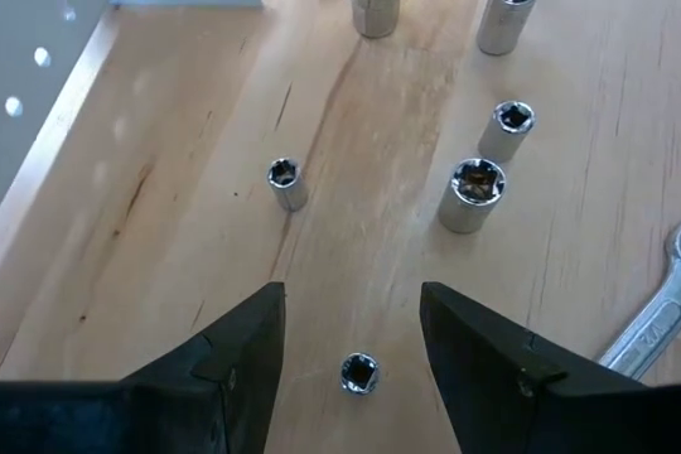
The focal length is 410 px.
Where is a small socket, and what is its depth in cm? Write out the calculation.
Position in the image: (357, 371)
Edge pixels: (360, 353), (360, 394)
Apparent span = 394 - 353 = 41 px
Physical span ≈ 1.1 cm
Depth = focal length · physical span / apparent span = 410 · 1.1 / 41 = 11.0 cm
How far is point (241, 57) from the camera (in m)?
0.185
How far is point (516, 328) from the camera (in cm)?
7.8
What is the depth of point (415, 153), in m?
0.158
